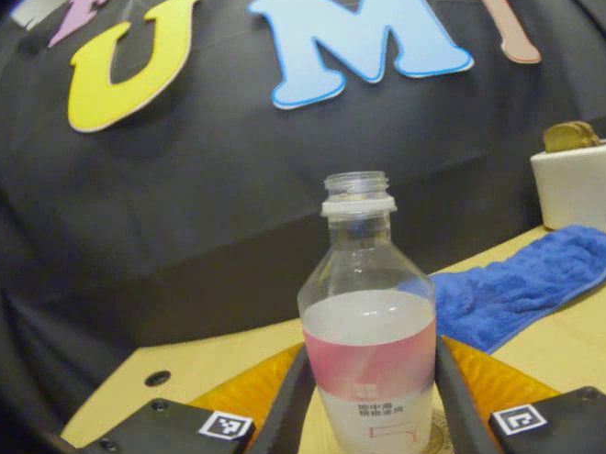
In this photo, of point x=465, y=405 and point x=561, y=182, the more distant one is point x=561, y=182.
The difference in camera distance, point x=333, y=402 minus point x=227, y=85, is -36.7 centimetres.
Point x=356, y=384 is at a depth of 10.7 centimetres.
